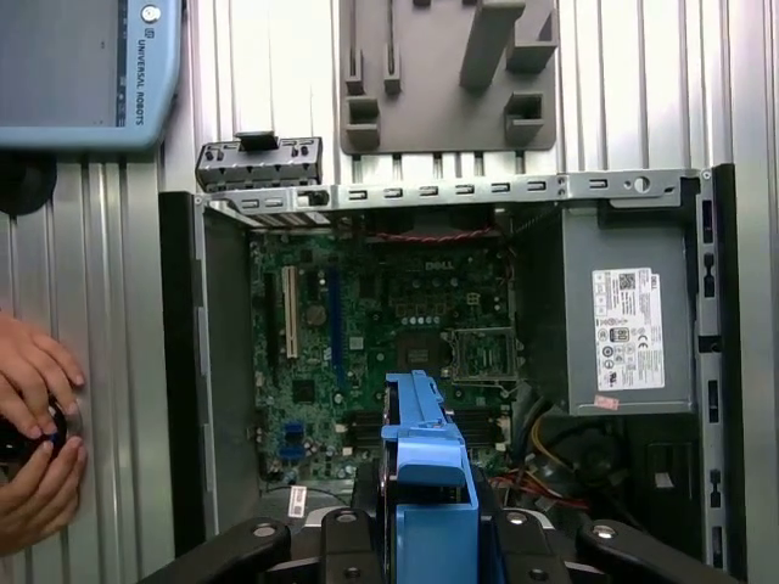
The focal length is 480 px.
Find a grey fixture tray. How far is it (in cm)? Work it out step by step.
Pixel: (444, 76)
Edge pixels: (341, 77), (554, 77)
Size in pixels = 554 - 341 = 213 px
Real size ≈ 20.4 cm
Distance = focal length · real size / size in pixels = 480 · 20.4 / 213 = 46.0 cm
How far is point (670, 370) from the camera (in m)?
0.305
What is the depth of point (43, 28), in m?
0.457
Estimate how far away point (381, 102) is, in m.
0.461
